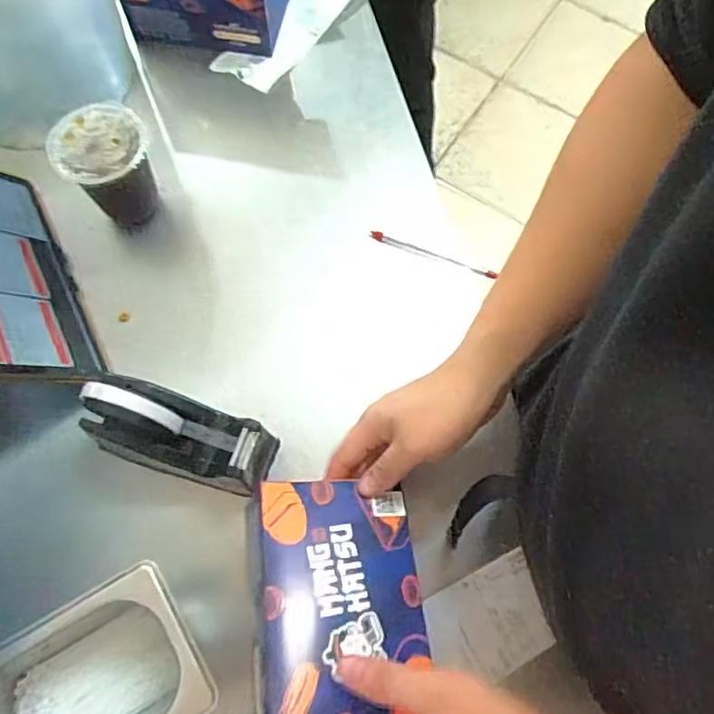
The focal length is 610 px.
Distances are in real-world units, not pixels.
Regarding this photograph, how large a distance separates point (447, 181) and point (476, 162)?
9.3 cm

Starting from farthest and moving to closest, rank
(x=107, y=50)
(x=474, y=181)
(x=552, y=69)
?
(x=552, y=69)
(x=474, y=181)
(x=107, y=50)

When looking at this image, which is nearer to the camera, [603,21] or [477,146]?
[477,146]

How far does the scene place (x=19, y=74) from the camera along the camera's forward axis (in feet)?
2.099

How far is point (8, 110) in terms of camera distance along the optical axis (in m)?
0.652

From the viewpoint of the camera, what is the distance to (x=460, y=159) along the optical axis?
163.8 centimetres

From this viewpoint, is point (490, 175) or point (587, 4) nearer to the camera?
point (490, 175)

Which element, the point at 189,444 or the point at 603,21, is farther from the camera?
the point at 603,21

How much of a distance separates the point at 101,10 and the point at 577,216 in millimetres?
563

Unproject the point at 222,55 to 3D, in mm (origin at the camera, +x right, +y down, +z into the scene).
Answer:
(-156, -349, 701)

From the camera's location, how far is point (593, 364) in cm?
39.0

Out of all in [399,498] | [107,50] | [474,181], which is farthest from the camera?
[474,181]

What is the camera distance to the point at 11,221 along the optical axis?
1.918 ft

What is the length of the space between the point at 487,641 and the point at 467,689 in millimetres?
149

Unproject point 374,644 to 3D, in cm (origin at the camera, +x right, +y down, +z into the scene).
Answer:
(1.2, 19.2, 40.3)

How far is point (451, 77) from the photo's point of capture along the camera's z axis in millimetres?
1805

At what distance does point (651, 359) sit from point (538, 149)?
1.442 m

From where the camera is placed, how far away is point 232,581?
0.562 m

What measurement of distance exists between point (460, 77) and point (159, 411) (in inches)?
65.24

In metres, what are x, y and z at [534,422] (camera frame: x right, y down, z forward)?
(0.120, 0.044, 0.410)

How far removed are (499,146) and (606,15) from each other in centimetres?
87.5

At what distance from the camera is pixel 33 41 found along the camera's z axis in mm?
626

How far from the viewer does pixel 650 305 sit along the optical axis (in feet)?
1.215
